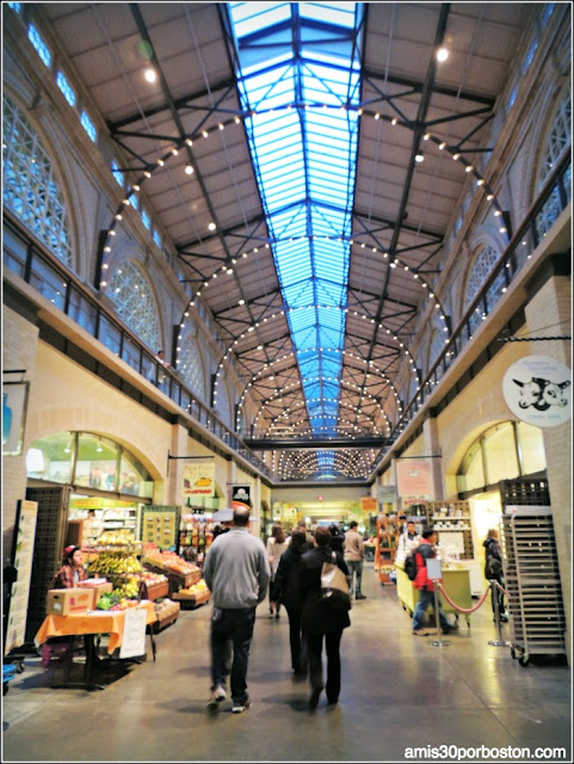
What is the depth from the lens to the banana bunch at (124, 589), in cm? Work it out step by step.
Edges: (113, 588), (139, 588)
Real size across the line of sight ≈ 37.3 cm
Size in pixels = 139 - 113 = 26 px
Focal length ≈ 540 px
Depth = focal length · real size / size in pixels = 540 · 37.3 / 26 = 774.7 cm
